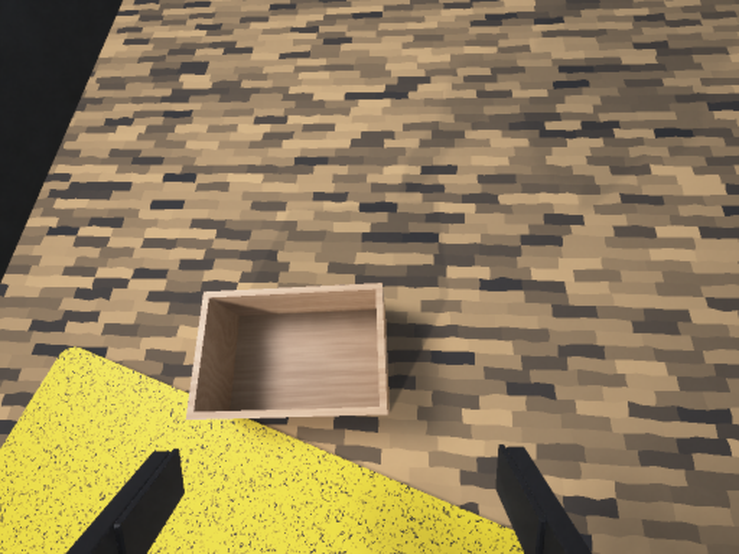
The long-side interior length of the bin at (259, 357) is 9.3 cm.
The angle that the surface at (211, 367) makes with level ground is 90°.
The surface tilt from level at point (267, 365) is 0°.
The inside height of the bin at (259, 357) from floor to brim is 4.2 cm.
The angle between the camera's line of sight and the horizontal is 69°.
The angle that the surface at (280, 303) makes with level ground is 90°.
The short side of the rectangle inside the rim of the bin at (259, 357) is 6.0 cm.
